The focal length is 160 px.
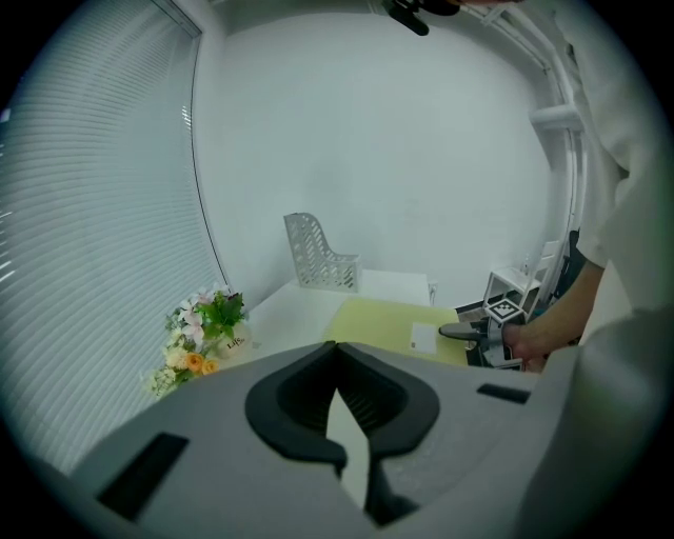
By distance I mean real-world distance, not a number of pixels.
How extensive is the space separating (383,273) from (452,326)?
1.456 feet

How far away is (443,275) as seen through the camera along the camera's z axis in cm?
113.0

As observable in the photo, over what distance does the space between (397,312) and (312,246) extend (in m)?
0.39

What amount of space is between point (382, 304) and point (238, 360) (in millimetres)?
438

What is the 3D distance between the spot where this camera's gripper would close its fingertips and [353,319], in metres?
0.31

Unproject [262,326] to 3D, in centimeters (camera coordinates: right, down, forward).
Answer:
(-24.6, 20.2, 48.0)

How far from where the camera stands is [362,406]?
0.07 meters

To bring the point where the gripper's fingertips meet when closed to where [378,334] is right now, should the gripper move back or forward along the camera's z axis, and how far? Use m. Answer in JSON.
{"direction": "forward", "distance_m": 0.238}

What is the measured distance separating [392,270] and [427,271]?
11.42 inches

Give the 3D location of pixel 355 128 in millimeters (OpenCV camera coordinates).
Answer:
(108, -805, 752)

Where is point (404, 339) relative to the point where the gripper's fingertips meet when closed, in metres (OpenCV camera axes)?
(0.143, 0.110, 0.209)

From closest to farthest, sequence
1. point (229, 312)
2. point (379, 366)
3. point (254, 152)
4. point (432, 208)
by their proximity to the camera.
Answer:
point (379, 366)
point (229, 312)
point (254, 152)
point (432, 208)

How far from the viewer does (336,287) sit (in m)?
0.63

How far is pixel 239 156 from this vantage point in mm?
771

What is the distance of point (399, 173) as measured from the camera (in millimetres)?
853

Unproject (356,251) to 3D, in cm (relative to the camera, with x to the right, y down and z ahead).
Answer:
(12.9, -10.1, 103.1)

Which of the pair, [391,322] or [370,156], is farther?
[370,156]

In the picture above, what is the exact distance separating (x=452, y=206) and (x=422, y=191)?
26.7 centimetres

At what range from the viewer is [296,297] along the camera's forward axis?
0.63 metres

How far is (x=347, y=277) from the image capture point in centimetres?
59.5

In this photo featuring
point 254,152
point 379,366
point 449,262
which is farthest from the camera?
point 449,262

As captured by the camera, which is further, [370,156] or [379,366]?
[370,156]

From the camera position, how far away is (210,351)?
0.29m

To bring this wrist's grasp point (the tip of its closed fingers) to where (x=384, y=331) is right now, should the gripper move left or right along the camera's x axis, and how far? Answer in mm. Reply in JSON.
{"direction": "right", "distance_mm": 106}

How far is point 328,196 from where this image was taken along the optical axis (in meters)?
0.90

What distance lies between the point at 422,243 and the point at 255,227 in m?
1.13
